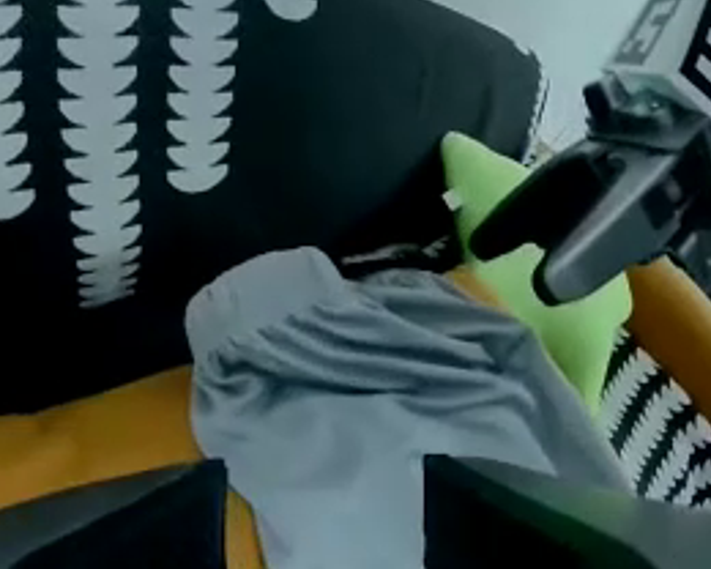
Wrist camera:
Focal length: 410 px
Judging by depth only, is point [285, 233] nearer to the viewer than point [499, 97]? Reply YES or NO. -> YES
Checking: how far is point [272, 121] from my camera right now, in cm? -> approx. 29.7 cm
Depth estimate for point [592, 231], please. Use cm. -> approx. 18.6 cm
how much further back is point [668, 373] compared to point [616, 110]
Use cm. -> approx. 32.9 cm
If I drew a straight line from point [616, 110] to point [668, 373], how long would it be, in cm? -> approx. 51.1 cm
